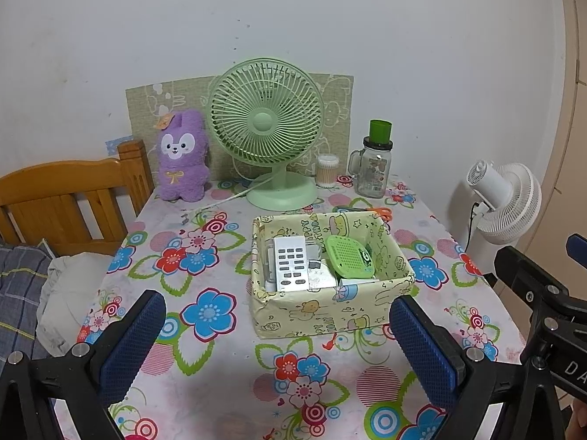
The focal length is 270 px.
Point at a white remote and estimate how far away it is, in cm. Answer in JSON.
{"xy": [291, 254], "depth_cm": 36.6}
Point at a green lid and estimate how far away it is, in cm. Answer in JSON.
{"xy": [378, 133], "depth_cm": 56.0}
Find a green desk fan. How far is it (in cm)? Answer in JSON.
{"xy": [264, 107], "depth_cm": 43.5}
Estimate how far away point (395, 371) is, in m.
0.278
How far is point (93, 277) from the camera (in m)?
0.492
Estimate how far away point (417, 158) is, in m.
0.751
